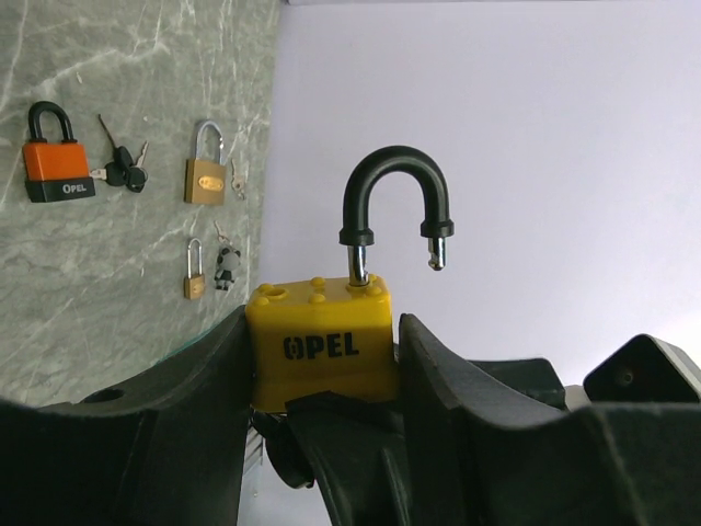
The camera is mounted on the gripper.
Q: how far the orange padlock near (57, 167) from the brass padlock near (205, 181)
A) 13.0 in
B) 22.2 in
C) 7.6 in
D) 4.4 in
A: C) 7.6 in
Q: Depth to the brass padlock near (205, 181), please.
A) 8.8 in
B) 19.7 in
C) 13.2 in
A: B) 19.7 in
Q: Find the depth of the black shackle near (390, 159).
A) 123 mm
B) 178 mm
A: A) 123 mm
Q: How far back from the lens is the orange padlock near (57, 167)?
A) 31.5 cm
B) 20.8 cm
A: A) 31.5 cm
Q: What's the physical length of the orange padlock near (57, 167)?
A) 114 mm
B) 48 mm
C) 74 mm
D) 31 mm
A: C) 74 mm
